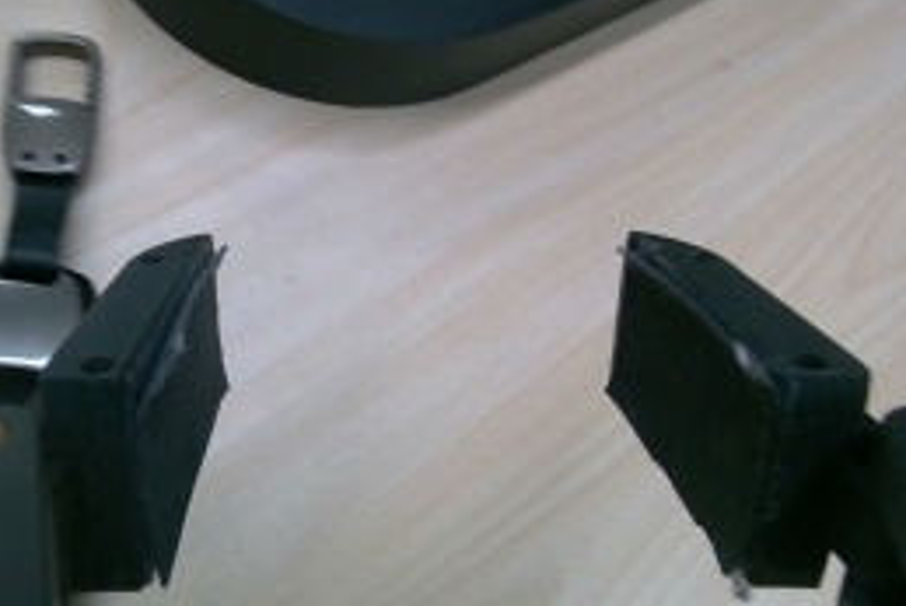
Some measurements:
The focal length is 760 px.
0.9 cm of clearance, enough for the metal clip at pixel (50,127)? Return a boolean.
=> False
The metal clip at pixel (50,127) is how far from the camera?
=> About 17.3 cm.
